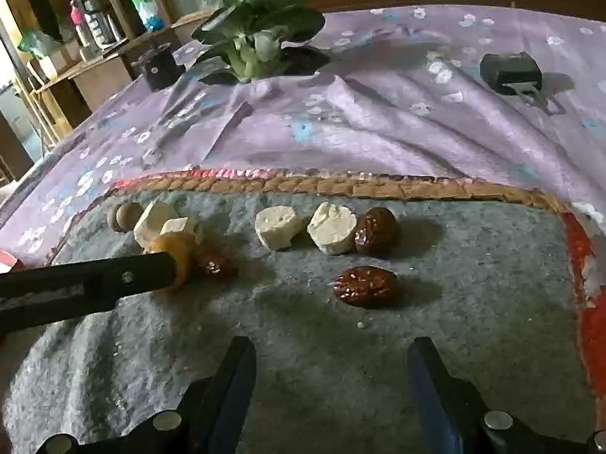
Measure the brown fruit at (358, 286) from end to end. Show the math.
Actual span ≈ 3.1 cm
Edges: (332, 286), (398, 286)
Span in pixels = 398 - 332 = 66 px
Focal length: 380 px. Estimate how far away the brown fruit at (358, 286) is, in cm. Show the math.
Distance from the camera = focal length · actual span / span in pixels = 380 · 3.1 / 66 = 17.8 cm
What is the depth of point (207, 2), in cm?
122.2
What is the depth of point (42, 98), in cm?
162.5
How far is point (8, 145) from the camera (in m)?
2.66
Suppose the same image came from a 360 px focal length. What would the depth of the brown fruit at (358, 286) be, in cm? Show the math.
Distance from the camera = focal length · actual span / span in pixels = 360 · 3.1 / 66 = 16.9 cm
